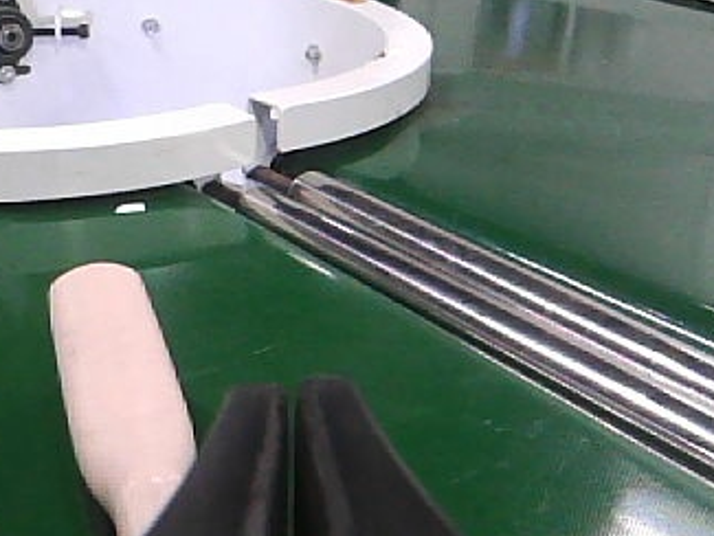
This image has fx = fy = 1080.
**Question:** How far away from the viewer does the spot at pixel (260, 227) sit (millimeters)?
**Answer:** 626 millimeters

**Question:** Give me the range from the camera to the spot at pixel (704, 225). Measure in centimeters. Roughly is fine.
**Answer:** 68 centimeters

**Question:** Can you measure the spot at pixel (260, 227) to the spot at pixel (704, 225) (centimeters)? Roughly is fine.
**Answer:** 27 centimeters

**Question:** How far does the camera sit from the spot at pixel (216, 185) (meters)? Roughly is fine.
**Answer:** 0.69 meters

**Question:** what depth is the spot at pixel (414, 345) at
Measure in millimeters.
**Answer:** 515 millimeters

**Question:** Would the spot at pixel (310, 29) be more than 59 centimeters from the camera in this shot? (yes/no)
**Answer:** yes

